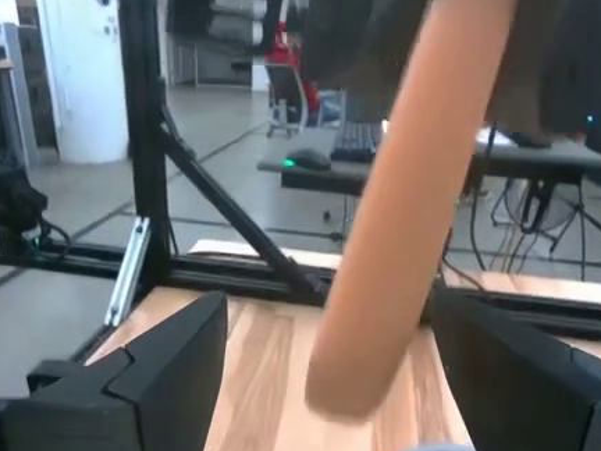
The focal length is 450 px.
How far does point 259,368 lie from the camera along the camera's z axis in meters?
0.504

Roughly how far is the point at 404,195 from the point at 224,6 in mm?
109

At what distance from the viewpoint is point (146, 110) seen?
0.571m

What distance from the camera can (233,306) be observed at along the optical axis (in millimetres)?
620

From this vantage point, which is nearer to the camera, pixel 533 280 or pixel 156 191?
pixel 156 191

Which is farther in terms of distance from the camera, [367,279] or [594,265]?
[594,265]

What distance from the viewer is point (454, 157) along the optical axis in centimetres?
7.2

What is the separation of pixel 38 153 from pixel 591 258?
473.9cm

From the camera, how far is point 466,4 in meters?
0.066

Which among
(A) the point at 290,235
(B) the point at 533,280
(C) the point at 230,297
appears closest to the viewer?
(C) the point at 230,297

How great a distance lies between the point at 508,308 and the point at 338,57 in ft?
1.963

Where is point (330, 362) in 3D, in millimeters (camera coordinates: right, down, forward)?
(6, 27, 90)

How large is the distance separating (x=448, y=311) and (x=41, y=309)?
2338mm

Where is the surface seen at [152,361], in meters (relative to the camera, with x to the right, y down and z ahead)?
(-0.023, 0.021, 0.069)

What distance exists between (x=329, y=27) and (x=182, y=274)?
586 millimetres

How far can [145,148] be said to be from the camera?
0.589 metres

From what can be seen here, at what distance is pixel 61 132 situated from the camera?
13.558ft

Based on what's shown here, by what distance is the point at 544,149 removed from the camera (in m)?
1.028

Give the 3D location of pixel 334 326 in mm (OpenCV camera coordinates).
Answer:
(7, 19, 88)

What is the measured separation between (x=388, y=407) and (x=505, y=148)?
2.558ft

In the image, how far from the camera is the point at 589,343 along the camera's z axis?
583 mm

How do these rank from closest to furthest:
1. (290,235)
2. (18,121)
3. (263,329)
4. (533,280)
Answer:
(263,329), (533,280), (290,235), (18,121)

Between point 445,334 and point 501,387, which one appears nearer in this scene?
point 501,387
